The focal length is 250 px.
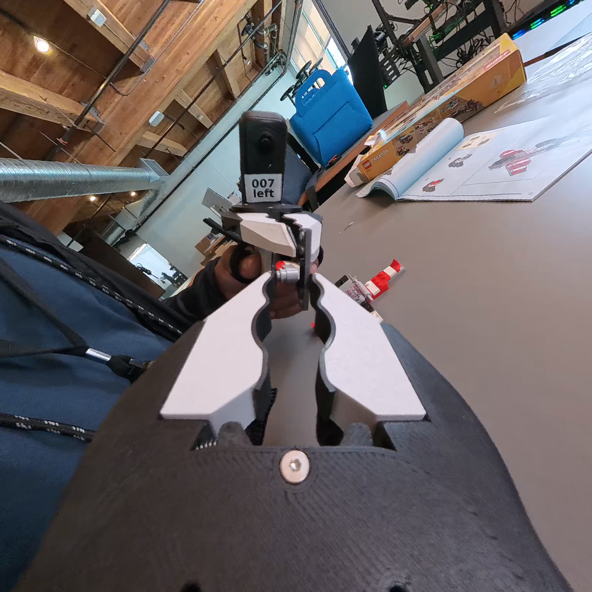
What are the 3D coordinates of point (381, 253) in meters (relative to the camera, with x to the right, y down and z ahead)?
(0.105, -0.052, 0.303)

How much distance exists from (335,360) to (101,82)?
548.4 centimetres

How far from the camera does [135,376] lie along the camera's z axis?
0.728ft

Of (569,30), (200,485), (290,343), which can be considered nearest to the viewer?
(200,485)

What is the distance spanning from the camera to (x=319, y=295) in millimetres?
116

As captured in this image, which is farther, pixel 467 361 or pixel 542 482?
pixel 467 361

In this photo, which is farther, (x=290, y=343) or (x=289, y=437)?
(x=290, y=343)

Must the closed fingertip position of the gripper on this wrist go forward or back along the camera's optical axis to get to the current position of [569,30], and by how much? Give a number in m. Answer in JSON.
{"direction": "forward", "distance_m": 0.228}

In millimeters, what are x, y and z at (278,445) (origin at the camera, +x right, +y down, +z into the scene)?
(-14, 123, 204)

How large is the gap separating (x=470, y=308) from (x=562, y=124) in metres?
0.23

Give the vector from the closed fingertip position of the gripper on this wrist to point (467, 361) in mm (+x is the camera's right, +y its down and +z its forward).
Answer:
(105, 54, -3)

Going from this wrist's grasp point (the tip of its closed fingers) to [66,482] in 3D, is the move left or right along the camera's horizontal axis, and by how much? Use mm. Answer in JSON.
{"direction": "left", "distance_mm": 134}

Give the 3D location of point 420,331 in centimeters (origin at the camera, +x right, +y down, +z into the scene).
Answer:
(9.4, 2.7, 18.8)

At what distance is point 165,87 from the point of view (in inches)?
150.02

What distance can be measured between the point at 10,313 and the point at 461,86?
632mm

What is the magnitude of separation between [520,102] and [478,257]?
298mm

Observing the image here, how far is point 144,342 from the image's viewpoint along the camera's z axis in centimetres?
26.2

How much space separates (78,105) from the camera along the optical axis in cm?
354.6

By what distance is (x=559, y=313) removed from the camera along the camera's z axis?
13.5cm

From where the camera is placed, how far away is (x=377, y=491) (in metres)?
0.05

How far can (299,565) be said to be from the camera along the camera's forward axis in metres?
0.04

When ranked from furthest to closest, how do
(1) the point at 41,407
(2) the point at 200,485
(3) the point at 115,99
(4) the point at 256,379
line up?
(3) the point at 115,99
(1) the point at 41,407
(4) the point at 256,379
(2) the point at 200,485

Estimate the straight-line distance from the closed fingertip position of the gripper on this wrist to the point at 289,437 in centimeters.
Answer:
13.9

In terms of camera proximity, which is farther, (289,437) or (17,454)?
(289,437)

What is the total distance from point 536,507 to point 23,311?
331mm

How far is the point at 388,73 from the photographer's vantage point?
2209 millimetres

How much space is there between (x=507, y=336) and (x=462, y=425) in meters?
0.12
